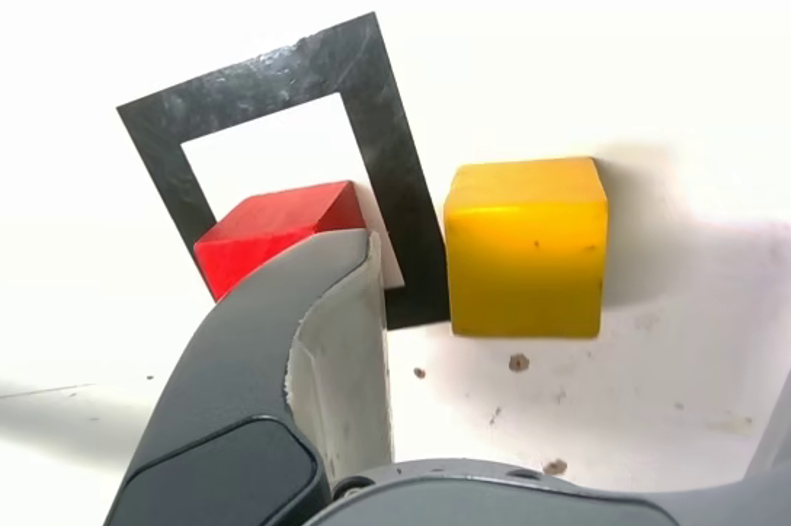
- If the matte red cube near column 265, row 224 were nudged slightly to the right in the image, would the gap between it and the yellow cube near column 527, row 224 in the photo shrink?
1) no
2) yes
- 2
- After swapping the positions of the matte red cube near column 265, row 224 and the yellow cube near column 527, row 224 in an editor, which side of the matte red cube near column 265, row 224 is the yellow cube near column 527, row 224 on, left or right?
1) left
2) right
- 1
